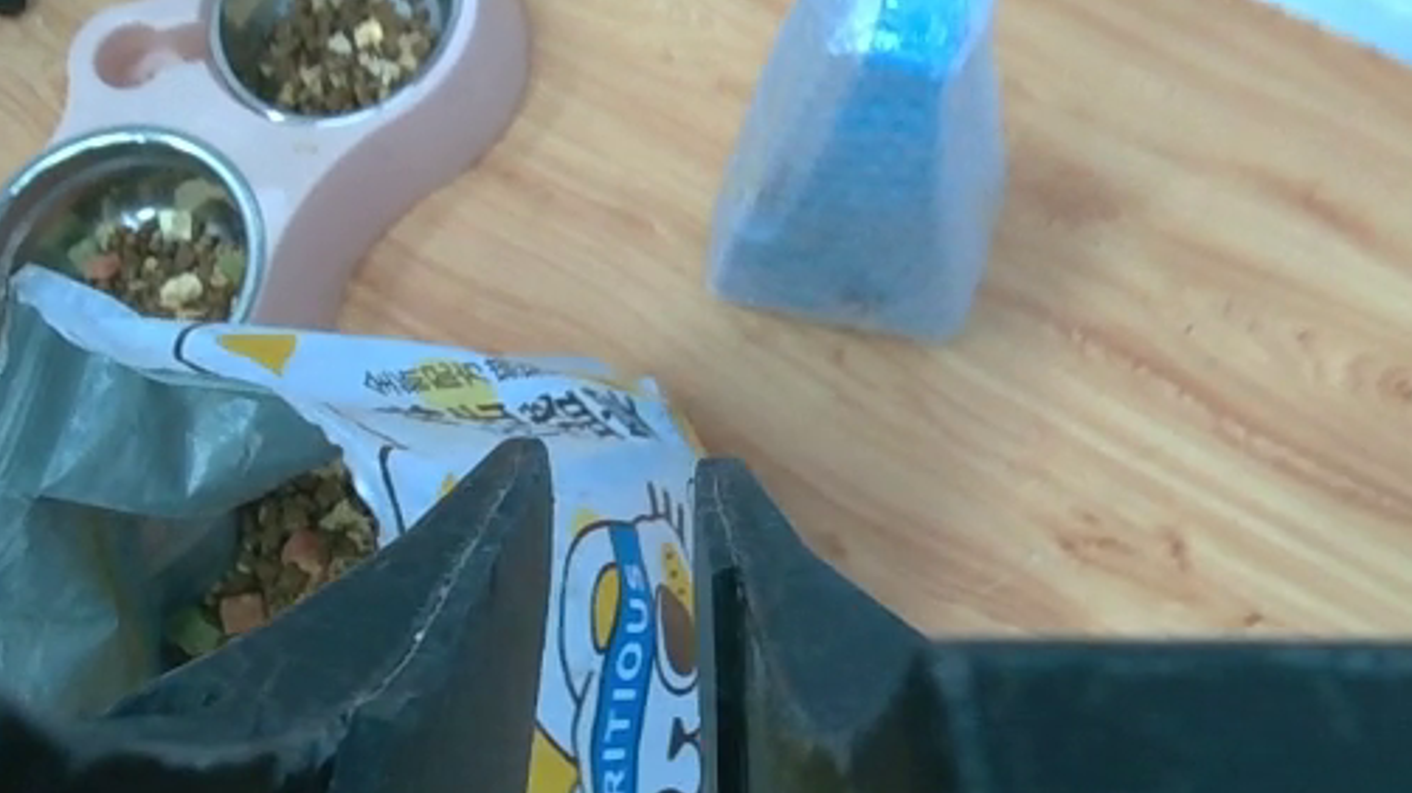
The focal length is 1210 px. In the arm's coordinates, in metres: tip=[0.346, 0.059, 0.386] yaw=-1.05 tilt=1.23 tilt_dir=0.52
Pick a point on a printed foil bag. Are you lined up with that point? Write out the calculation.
Printed foil bag: pixel (417, 403)
Where the gripper would land if lowered vertically: (660, 617)
Gap right in the image ~ -0.058 m
Gap up in the image ~ 0.051 m
Image right, in the arm's axes = (cos(yaw), sin(yaw)) = (cos(-1.05), sin(-1.05)) = (0.498, -0.867)
Image up, in the arm's axes = (-sin(yaw), cos(yaw)) = (0.867, 0.498)
Move = gap right * image right + gap up * image up = -0.058 * (0.498, -0.867) + 0.051 * (0.867, 0.498) = (0.015, 0.076) m
Goal = tip + move = (0.346, 0.059) + (0.015, 0.076) = (0.361, 0.135) m
Distance to move = sqrt(0.015**2 + 0.076**2) = 0.077 m
Lined up (within 0.02 m)? 0.077 >= 0.02, so no
